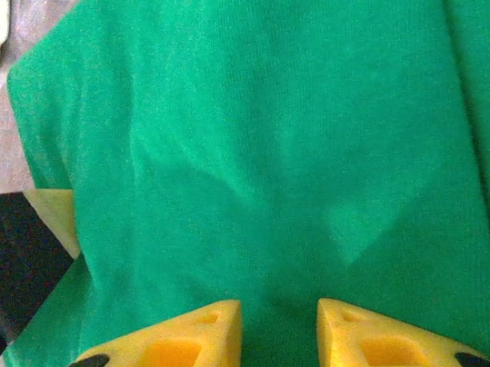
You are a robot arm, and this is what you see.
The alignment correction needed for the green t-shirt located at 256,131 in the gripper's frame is 0.7 centimeters to the left and 4.0 centimeters up.
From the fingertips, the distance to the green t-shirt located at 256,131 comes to 5.2 centimeters.
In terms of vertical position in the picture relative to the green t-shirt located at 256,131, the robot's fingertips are further down.
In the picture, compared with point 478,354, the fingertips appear higher.
